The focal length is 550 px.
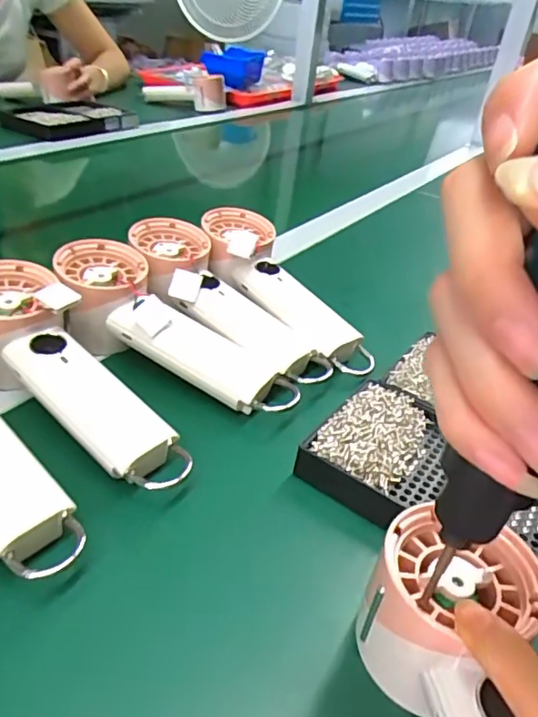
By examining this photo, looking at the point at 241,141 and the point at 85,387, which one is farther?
the point at 241,141

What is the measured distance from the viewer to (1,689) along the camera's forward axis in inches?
8.77

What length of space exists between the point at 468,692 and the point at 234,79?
1.342 meters

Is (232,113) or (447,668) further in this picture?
(232,113)

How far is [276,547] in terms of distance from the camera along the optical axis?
290mm

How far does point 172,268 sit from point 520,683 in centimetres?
32.9

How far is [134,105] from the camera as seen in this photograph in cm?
130.2

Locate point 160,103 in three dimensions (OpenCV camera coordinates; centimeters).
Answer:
(-24.9, -58.5, 125.4)

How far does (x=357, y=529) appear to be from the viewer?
297 millimetres

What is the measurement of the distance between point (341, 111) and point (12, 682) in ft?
5.046

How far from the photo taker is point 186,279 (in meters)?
0.403

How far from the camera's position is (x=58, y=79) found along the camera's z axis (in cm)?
100.3

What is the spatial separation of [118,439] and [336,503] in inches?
4.95

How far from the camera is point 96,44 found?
1241mm

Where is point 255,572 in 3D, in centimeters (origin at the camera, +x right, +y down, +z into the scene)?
(-0.7, 10.9, 27.8)

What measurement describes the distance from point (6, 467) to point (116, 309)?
0.445ft

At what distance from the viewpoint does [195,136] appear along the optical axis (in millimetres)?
1101

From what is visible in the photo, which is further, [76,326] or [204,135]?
[204,135]

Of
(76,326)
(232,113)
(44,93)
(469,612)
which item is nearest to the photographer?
(469,612)

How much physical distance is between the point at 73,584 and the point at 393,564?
0.145 m

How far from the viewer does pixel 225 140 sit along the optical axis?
3.930 feet

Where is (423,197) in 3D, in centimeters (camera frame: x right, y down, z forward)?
(22.9, -24.0, 81.4)

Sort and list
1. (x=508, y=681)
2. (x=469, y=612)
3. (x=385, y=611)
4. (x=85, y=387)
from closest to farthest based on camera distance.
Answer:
(x=508, y=681) < (x=469, y=612) < (x=385, y=611) < (x=85, y=387)
